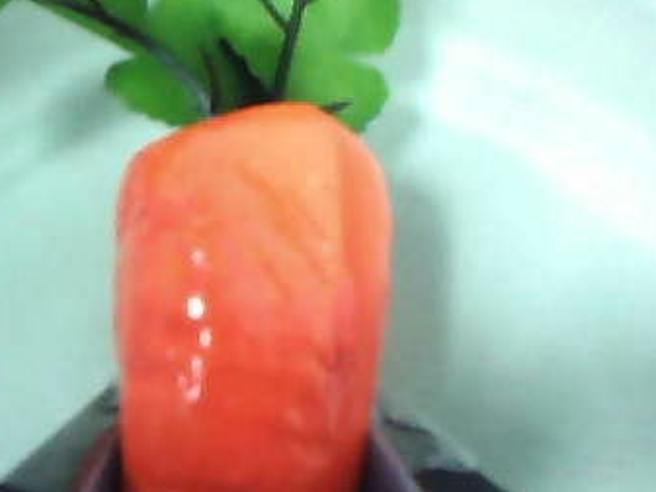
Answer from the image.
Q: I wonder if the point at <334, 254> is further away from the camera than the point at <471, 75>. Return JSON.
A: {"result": false}
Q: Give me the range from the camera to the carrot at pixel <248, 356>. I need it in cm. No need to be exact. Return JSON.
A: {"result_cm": 10}
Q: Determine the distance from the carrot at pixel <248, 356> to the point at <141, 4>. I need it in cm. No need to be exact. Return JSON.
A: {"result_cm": 6}
